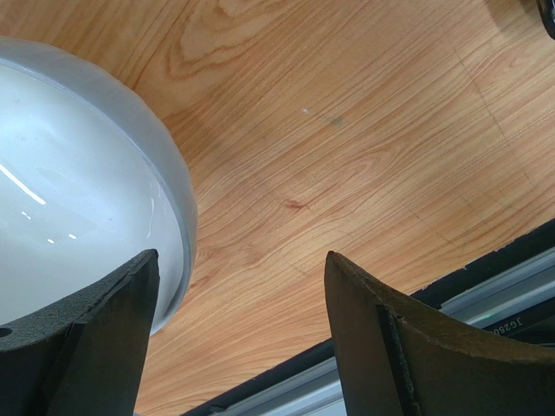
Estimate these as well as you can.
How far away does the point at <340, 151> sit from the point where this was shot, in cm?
17.4 cm
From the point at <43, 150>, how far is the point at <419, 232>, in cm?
17.6 cm
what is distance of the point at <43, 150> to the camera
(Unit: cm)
15.9 cm
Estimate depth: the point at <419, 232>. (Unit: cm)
20.0 cm
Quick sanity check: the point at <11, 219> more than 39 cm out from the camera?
No
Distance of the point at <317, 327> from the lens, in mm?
239 mm
